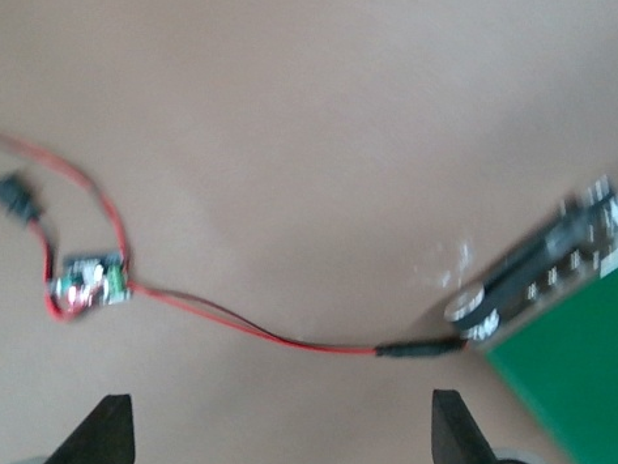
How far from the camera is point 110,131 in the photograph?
36.8 centimetres

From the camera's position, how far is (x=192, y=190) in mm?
366

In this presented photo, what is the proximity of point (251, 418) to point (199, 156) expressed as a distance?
200mm

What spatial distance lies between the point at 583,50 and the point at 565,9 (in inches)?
1.11

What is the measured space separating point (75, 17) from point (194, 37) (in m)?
0.09

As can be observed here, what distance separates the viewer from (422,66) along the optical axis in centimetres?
32.9

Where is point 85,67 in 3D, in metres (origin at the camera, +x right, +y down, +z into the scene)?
(-0.161, -0.119, 0.362)

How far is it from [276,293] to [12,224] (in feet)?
0.69

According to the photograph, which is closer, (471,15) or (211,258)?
(471,15)

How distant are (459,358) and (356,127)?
0.18 meters

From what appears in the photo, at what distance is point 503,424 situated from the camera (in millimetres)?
359

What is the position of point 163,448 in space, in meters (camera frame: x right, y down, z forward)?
(-0.113, 0.169, 0.402)

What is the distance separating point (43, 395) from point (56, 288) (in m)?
0.09

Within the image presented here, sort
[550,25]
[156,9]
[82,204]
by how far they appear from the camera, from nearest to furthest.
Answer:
[550,25] < [156,9] < [82,204]

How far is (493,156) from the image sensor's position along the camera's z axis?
0.33 metres

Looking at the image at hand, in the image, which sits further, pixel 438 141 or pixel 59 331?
pixel 59 331

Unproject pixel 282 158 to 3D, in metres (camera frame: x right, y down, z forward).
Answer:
(-0.018, -0.051, 0.352)

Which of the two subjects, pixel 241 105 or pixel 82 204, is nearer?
pixel 241 105

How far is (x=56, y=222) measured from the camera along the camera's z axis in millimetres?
385

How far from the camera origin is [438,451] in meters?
0.14

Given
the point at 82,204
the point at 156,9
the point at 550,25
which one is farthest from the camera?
the point at 82,204

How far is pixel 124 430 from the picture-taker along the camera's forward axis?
0.15 meters

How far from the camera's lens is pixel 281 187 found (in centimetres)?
35.6
